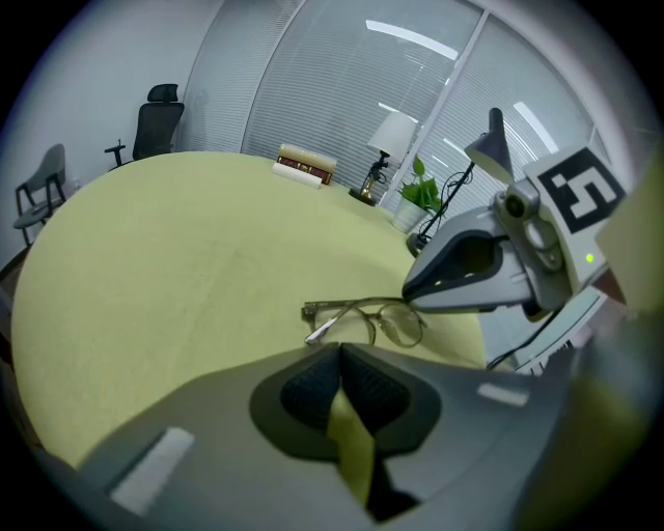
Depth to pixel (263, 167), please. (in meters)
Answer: 0.466 m
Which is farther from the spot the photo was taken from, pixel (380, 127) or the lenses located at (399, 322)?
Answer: Pixel (380, 127)
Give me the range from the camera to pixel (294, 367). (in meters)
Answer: 0.070 m
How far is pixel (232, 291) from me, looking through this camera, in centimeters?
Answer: 11.9 cm
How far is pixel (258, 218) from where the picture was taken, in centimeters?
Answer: 21.7 cm
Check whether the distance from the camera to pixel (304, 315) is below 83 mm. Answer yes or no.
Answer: No
